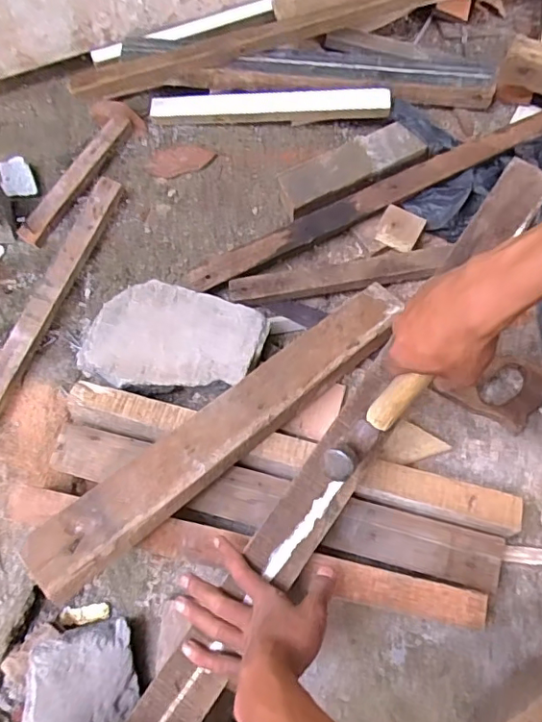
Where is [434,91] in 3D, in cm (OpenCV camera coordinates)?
(24.3, -39.9, 80.6)

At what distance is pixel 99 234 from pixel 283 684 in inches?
24.43

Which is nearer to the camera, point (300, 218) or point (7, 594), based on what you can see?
point (7, 594)

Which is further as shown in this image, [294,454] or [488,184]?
[488,184]

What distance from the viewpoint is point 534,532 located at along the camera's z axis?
63.1 cm

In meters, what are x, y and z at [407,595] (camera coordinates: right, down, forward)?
(0.136, 0.234, 0.546)

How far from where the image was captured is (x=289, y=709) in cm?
32.7

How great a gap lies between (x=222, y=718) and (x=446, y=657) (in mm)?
244

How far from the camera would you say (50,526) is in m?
0.501

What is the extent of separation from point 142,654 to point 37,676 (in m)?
0.113

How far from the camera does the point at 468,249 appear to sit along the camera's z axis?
0.608 meters

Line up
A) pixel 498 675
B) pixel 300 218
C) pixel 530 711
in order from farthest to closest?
pixel 300 218 → pixel 498 675 → pixel 530 711

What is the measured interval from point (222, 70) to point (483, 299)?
0.611 meters

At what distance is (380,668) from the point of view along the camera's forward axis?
58.0cm

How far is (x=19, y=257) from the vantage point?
75.7 cm

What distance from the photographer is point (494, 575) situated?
0.581 metres

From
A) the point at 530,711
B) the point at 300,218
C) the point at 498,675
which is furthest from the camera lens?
the point at 300,218

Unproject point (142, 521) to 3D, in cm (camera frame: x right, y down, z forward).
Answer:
(-12.0, 15.0, 51.1)

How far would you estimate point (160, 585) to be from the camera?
0.610 meters

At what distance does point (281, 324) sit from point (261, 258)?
0.091 meters

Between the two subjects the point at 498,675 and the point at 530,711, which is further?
the point at 498,675

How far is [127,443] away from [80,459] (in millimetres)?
56

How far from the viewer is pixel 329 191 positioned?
2.471ft
